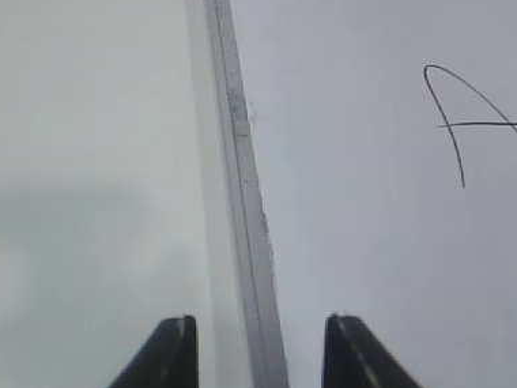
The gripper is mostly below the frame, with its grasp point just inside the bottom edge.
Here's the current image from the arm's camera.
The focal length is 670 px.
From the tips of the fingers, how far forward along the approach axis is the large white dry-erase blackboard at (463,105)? About 318mm
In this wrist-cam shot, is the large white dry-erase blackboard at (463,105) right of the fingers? Yes
